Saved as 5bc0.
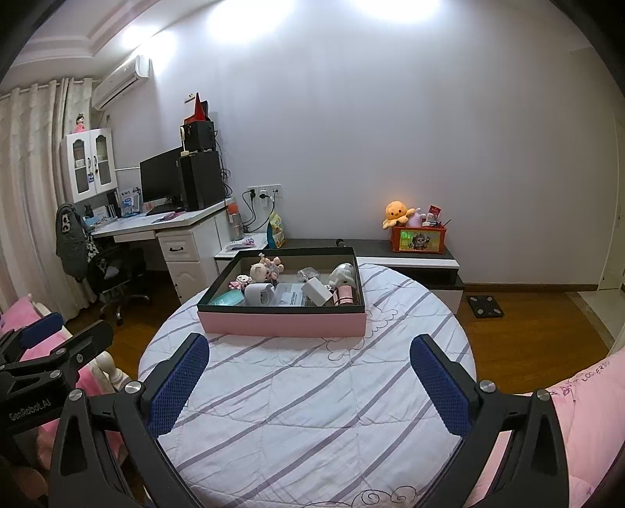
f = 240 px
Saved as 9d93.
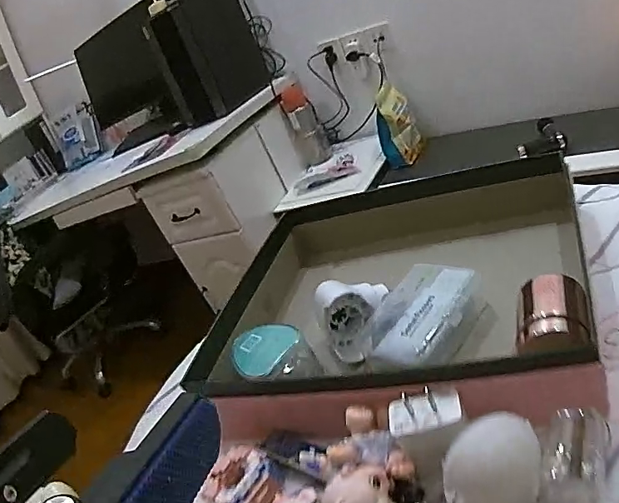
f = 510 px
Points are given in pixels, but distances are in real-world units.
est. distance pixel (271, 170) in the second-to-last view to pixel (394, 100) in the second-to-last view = 3 feet
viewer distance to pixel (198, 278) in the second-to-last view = 5 feet
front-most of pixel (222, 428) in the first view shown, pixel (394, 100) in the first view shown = pixel (222, 428) in the first view shown
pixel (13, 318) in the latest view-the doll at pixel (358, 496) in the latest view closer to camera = the doll at pixel (358, 496) in the latest view
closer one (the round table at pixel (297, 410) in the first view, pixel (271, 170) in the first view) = the round table at pixel (297, 410) in the first view
